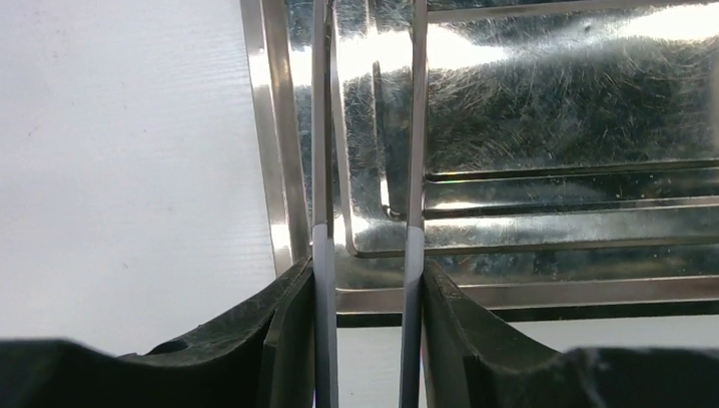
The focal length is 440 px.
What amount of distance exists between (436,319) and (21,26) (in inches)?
11.21

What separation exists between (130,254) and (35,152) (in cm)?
8.0

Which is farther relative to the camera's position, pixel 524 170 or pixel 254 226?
pixel 254 226

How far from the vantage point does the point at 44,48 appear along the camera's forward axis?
254 millimetres

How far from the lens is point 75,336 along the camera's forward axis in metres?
0.296

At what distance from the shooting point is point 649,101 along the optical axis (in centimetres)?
22.1

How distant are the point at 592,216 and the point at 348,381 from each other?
0.182 meters

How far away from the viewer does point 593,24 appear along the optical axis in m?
0.217

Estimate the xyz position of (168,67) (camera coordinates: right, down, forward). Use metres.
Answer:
(-0.105, -0.075, 0.249)

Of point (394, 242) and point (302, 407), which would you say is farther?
point (394, 242)

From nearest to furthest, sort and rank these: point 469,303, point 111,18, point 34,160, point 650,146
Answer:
point 469,303 → point 650,146 → point 111,18 → point 34,160

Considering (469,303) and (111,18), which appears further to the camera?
(111,18)

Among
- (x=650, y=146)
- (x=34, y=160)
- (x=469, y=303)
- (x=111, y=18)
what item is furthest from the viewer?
(x=34, y=160)

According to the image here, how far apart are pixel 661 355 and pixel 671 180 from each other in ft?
0.814

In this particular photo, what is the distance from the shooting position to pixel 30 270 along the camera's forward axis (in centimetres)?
28.8

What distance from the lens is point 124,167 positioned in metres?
0.265

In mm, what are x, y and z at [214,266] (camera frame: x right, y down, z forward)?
(-89, 39, 273)

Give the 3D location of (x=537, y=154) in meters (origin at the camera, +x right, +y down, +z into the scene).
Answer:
(0.098, -0.027, 0.234)

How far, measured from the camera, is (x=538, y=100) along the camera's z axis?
22.8 cm

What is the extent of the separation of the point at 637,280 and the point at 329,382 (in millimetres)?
210

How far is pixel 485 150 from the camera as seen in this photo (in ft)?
0.778

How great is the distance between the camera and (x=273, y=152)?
0.244 metres

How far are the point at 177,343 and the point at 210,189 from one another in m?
0.195
